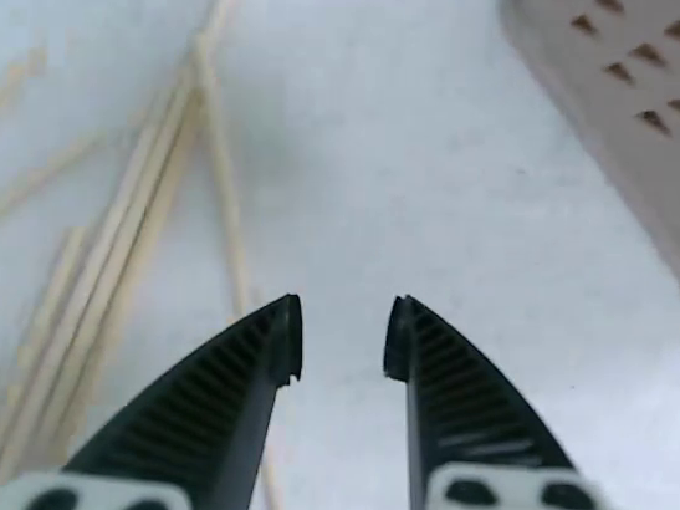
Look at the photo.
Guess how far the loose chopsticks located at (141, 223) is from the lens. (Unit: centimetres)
Its depth is about 19.2 centimetres.
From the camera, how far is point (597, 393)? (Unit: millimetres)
It's roughly 194 millimetres from the lens.
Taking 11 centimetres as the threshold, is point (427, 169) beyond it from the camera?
Yes.
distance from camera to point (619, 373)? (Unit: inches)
Around 7.6 inches.
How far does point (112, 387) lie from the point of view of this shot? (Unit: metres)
The camera is 0.192 metres from point (112, 387).
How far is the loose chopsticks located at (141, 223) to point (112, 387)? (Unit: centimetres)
That's roughly 5.7 centimetres.
